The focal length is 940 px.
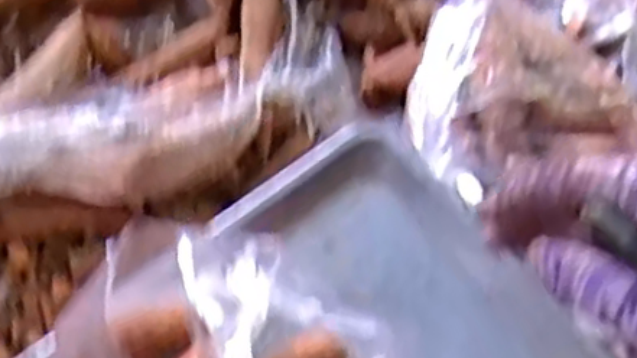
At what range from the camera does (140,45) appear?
27.42 inches

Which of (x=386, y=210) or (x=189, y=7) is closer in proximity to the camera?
(x=386, y=210)

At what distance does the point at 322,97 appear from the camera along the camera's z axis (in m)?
0.66

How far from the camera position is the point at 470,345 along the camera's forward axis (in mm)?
527

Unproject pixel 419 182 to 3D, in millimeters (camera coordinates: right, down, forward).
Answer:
(59, 2, 556)

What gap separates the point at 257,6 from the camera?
66.9 centimetres

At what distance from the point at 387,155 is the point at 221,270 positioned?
181 mm

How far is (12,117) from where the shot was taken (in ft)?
1.91

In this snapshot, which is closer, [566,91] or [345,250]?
[345,250]

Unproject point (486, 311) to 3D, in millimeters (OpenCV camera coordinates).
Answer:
(93, 74, 536)

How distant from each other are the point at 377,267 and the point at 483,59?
0.16 m

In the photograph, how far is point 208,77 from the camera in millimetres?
648

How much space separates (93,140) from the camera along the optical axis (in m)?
0.60

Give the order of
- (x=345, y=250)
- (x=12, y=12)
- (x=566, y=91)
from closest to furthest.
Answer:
(x=345, y=250) → (x=566, y=91) → (x=12, y=12)

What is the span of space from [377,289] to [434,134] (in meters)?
0.12

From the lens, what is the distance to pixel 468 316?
535 millimetres

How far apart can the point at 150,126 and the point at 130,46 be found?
11.2 cm

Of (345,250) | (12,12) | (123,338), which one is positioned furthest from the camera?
(12,12)

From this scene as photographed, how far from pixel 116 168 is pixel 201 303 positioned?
244mm

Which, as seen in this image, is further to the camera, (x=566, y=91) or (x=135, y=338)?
(x=566, y=91)

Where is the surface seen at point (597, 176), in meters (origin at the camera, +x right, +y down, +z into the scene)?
(0.100, -0.001, 0.344)

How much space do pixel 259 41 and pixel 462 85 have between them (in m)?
0.15

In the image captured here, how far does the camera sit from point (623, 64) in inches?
24.83
